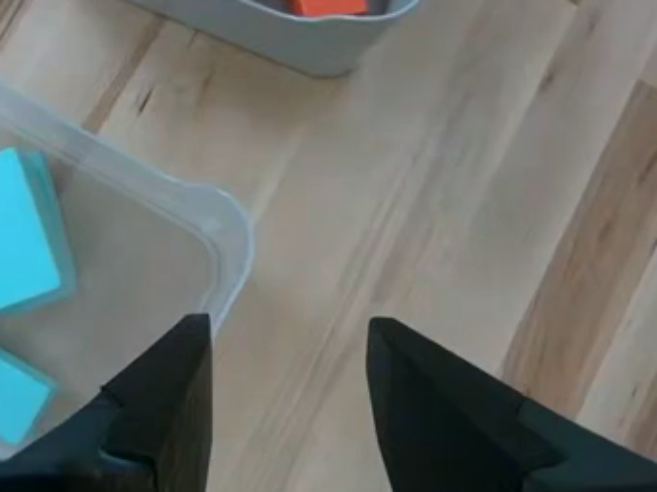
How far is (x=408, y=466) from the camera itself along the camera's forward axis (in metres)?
0.089

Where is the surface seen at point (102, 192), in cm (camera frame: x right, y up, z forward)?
(-10.7, 2.5, 28.2)

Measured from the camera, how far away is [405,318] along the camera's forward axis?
0.298 meters

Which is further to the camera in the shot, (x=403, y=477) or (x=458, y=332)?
(x=458, y=332)

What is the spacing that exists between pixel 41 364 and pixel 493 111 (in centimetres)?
24.8

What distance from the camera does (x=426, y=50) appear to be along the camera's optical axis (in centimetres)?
31.5

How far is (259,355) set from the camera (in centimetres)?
28.5

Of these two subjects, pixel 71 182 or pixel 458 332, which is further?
pixel 458 332

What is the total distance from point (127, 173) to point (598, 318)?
23.5 centimetres

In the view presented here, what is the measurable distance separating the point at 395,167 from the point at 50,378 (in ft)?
0.620

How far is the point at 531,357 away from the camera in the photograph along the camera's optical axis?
30.6cm

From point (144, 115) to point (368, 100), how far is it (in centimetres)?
10.9

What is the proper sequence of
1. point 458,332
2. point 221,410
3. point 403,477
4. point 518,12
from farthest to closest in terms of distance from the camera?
point 518,12
point 458,332
point 221,410
point 403,477

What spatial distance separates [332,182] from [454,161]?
61 mm

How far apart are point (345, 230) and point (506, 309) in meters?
0.085

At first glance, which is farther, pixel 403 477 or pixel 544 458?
pixel 403 477

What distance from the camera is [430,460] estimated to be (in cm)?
8.2

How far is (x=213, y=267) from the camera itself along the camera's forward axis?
0.287 m

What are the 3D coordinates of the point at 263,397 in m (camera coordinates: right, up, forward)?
(-0.030, -0.069, 0.282)

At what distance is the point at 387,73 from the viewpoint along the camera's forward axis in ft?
1.019

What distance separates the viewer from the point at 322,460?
0.284 m

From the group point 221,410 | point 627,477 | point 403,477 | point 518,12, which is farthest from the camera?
point 518,12

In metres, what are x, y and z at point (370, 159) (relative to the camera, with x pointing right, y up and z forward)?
(0.019, 0.042, 0.304)
